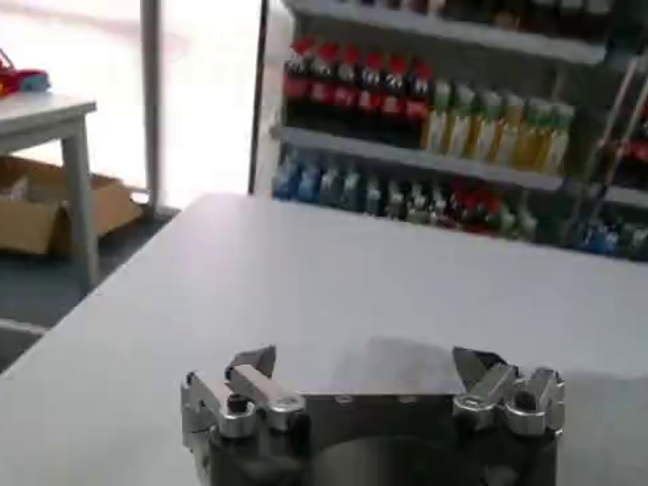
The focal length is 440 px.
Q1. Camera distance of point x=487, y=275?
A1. 48.4 cm

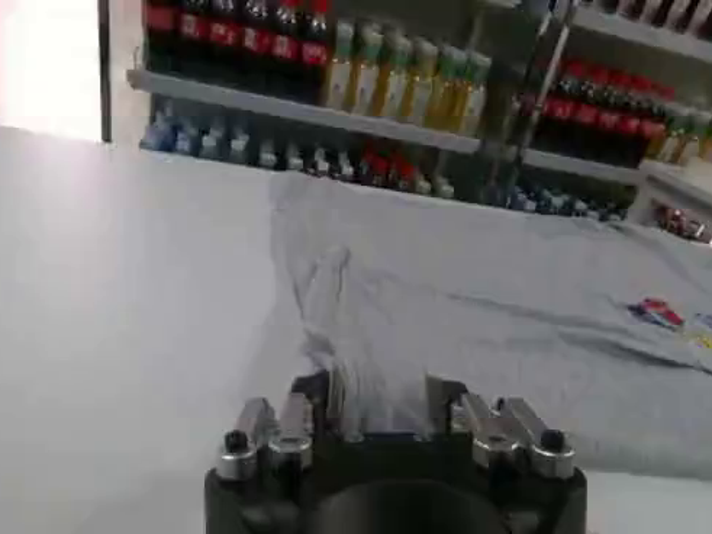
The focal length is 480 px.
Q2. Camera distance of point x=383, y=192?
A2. 50.9 cm

